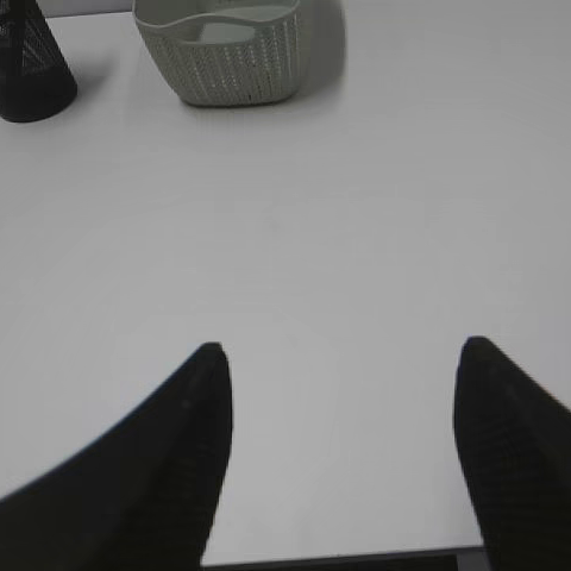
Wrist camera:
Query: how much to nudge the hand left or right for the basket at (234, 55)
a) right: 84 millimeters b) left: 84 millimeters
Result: b
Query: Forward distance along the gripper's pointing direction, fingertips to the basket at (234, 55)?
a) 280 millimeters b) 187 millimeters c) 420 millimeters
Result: c
